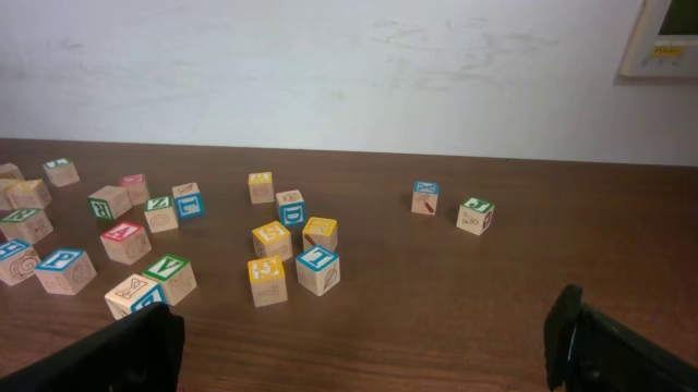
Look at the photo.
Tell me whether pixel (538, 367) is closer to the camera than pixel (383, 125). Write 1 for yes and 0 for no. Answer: 1
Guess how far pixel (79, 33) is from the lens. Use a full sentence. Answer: The depth of pixel (79, 33) is 22.8 inches.
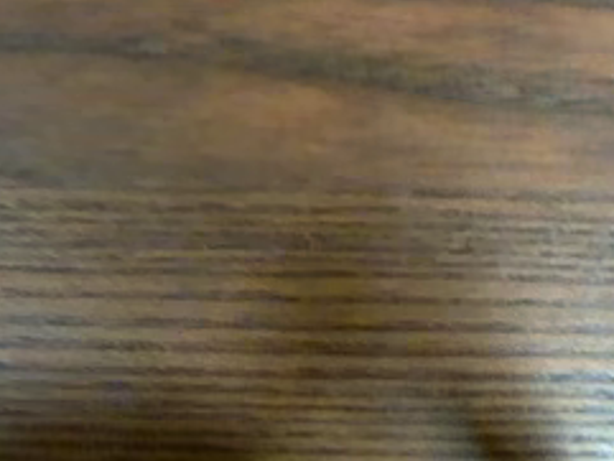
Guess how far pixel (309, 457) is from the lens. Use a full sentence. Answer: The depth of pixel (309, 457) is 3.6 inches.
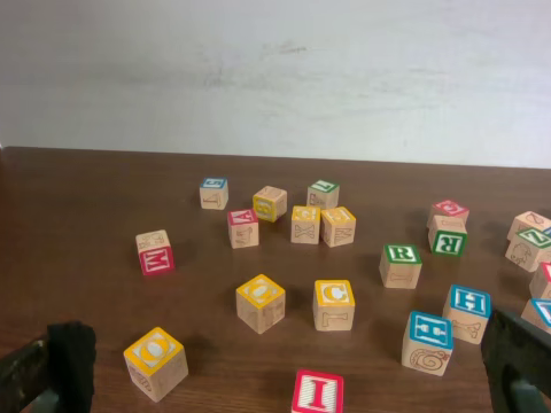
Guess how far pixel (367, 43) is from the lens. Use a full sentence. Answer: The depth of pixel (367, 43) is 20.8 inches.
